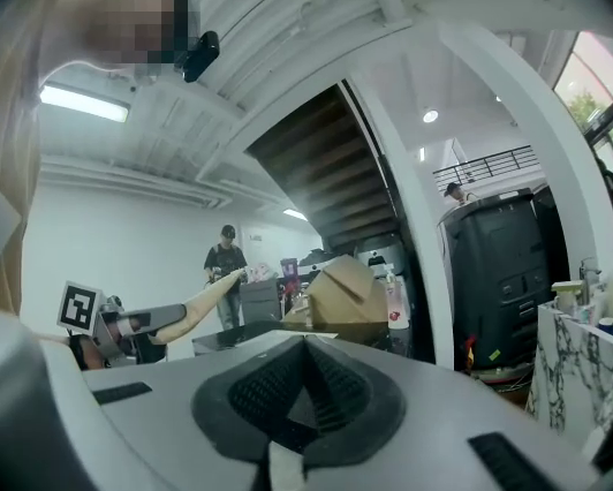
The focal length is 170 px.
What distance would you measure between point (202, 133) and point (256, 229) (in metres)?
2.214

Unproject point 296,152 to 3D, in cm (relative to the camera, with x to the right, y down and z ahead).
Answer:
(-12.3, -115.5, 202.2)

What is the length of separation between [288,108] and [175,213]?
2392 mm

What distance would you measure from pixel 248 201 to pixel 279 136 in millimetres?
1820

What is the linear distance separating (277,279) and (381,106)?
1.505m

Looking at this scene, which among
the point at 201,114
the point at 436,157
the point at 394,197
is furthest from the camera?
the point at 436,157

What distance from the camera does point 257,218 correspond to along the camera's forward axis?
12.456 feet

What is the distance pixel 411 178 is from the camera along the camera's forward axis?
88.9cm

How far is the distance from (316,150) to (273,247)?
2.455m

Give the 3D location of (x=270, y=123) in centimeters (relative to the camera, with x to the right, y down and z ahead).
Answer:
(-38.2, -127.9, 160.5)

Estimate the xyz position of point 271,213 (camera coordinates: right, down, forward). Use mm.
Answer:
(-852, -770, 4145)

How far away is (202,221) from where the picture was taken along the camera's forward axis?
282.5 centimetres

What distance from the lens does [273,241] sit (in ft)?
13.092

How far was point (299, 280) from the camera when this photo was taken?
4.618ft

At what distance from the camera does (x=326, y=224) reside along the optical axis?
9.821 feet

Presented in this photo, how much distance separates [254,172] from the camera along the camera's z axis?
2381 mm

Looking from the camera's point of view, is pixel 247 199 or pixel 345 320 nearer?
pixel 345 320

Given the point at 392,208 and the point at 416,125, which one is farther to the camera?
the point at 416,125

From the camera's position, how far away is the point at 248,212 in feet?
11.935

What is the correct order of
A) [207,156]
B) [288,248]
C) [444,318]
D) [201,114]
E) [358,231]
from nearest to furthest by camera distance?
[444,318], [201,114], [207,156], [358,231], [288,248]

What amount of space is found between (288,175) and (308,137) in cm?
61.8

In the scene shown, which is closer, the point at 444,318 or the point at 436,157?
the point at 444,318

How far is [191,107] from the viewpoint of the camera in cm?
136.9
